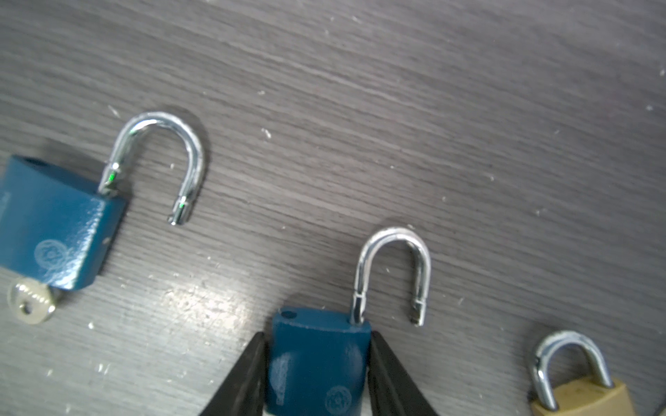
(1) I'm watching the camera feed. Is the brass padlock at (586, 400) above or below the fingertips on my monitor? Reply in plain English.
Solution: In the 2D image, the brass padlock at (586, 400) is below the fingertips.
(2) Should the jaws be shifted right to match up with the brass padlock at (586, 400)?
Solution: Yep.
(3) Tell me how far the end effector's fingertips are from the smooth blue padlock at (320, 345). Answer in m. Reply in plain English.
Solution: The smooth blue padlock at (320, 345) is located 0.015 m from the end effector's fingertips.
